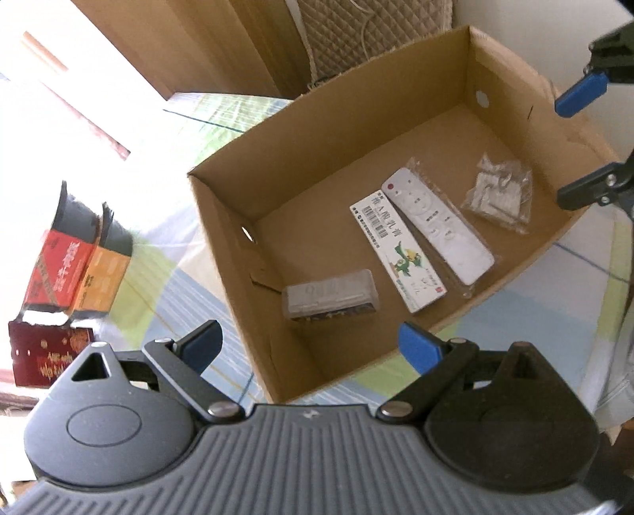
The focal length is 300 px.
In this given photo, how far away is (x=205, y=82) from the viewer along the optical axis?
23.09 inches

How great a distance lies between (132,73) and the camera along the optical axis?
0.439 m

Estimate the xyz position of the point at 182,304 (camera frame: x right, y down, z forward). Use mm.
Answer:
(-168, 67, 359)

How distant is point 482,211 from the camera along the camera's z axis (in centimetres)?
26.8

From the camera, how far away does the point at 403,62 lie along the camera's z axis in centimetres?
23.2

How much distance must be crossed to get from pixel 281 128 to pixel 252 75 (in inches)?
24.00

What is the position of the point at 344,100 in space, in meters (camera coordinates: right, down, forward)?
(0.031, -0.144, 0.252)

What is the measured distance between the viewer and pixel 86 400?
1.98 inches

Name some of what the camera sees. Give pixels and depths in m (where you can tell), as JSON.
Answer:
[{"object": "clear plastic case", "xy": [331, 294]}, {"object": "bagged white remote", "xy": [438, 230], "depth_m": 0.274}, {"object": "cardboard box", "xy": [329, 131], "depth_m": 0.280}, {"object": "white medicine carton", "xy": [397, 252], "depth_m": 0.271}, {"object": "tablecloth", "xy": [178, 293], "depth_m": 0.365}]

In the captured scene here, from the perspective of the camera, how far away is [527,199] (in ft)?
0.802

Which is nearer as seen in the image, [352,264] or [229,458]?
[229,458]

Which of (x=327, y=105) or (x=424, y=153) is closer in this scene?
(x=327, y=105)

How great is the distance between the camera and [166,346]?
0.304 feet

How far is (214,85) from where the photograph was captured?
0.615 m

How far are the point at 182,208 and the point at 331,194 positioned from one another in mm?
223

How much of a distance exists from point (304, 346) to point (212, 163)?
0.190 meters

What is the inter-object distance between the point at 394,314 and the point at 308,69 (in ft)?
3.104
